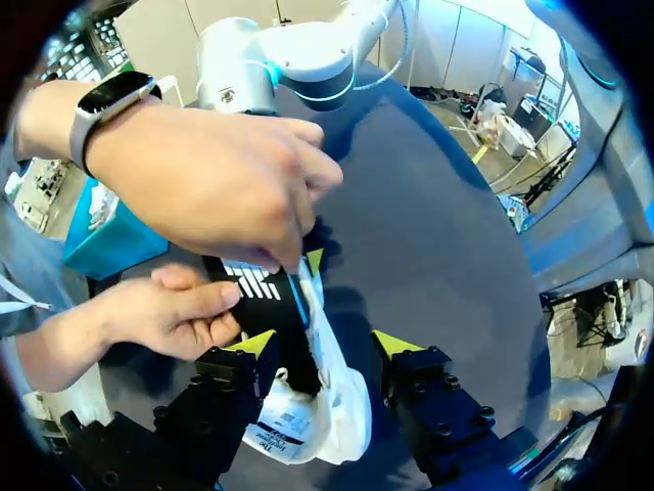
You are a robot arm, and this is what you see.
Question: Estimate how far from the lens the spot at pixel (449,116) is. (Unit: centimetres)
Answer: 157.9

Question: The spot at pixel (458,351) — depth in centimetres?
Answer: 23.8

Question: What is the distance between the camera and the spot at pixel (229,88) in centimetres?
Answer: 16.8

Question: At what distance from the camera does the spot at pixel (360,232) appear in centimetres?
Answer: 31.5

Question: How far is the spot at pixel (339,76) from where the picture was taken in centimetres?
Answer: 21.1

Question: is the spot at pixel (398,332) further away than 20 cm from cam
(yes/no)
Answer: yes

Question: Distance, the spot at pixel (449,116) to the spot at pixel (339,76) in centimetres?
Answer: 213.9

